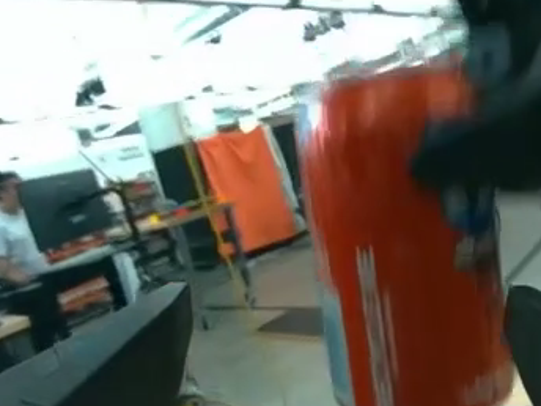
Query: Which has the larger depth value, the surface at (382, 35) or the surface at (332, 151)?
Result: The surface at (382, 35).
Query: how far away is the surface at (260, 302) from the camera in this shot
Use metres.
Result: ~4.68 meters.
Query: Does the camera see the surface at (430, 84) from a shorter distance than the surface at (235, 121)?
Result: Yep.
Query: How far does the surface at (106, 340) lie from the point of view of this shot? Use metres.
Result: ~0.08 meters.
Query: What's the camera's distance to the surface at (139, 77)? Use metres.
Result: ~5.36 meters.
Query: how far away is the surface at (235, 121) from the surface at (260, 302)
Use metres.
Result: ~2.04 meters.
